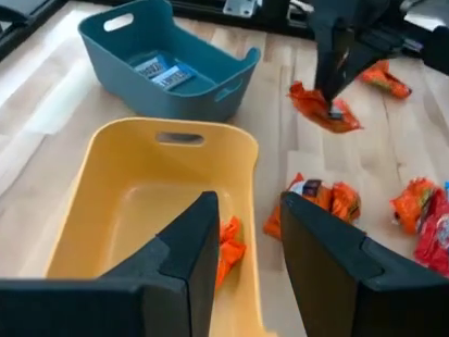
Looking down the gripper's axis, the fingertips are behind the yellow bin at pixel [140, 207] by 7.9 inches.
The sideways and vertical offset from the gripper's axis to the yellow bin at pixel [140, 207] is 3.4 inches to the left and 4.6 inches down.
